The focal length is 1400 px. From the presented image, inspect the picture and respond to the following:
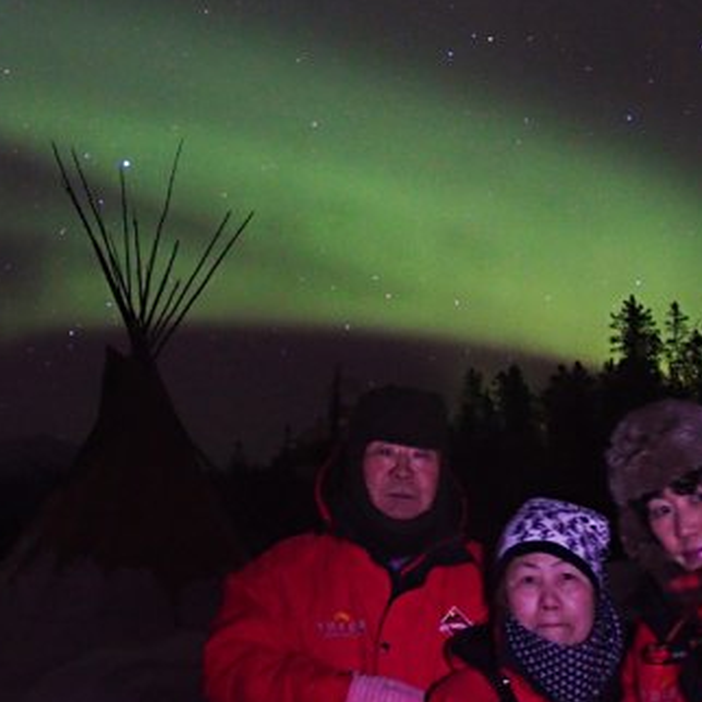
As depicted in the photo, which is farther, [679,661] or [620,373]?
[620,373]

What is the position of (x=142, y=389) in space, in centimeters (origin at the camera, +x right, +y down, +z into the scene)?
(-225, 41, 1510)

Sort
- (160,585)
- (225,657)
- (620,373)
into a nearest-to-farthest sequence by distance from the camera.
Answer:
(225,657), (160,585), (620,373)

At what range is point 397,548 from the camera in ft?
9.01

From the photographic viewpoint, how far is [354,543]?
2.77 metres

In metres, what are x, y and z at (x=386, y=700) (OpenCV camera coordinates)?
(0.06, 0.59, 2.39)

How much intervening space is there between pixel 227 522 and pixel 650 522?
12.7 metres

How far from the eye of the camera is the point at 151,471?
14418 mm

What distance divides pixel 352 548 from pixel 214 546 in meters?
11.5

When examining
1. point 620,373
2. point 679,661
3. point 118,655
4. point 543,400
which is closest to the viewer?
point 679,661

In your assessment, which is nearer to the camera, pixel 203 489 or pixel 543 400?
pixel 203 489

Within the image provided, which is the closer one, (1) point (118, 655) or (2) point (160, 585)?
(1) point (118, 655)

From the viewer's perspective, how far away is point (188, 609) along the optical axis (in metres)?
13.4

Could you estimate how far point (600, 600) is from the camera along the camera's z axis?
2.29 metres

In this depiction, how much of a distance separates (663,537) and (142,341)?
14.4 metres

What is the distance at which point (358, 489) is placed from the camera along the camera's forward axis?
9.29 feet

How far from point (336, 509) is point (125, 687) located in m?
7.74

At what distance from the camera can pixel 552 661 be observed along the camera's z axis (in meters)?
2.25

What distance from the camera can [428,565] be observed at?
2.73 meters

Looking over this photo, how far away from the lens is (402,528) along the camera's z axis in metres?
2.75

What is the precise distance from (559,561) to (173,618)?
1147cm

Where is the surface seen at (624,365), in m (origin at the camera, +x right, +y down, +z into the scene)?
(8.33, 0.42, 42.92)

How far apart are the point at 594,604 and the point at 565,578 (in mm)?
64
